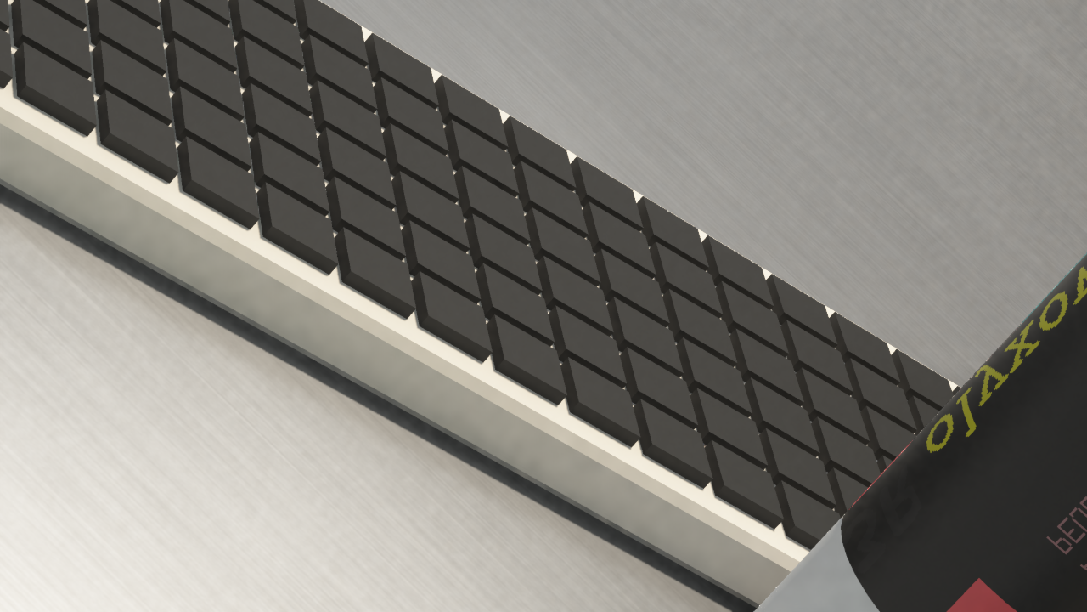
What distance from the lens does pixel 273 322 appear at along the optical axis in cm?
86.3

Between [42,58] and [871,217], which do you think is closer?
[42,58]

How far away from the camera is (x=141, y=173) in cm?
84.9

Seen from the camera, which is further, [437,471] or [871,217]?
[871,217]

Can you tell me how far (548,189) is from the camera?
38.12 inches

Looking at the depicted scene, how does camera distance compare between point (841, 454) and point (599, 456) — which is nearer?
point (599, 456)

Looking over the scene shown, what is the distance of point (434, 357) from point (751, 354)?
120mm

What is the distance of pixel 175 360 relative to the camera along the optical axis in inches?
32.78

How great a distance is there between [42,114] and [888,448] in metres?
0.233

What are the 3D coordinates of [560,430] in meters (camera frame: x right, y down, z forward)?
(0.003, 0.025, 0.888)

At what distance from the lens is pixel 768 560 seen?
91.1 cm

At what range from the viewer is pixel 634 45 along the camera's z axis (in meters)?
1.126

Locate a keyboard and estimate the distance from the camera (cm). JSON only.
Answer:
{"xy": [459, 269], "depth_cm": 90.5}

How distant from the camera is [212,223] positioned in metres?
0.853

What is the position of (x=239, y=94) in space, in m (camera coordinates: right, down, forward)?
(-0.061, -0.042, 0.898)

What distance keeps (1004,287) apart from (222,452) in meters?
0.399

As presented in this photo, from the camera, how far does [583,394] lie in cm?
89.8

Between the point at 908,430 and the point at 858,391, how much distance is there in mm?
15
